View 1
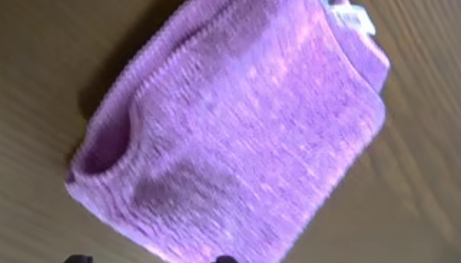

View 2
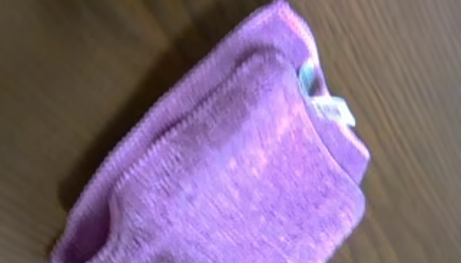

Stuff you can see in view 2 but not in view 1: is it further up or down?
Up
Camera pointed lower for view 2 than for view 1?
No
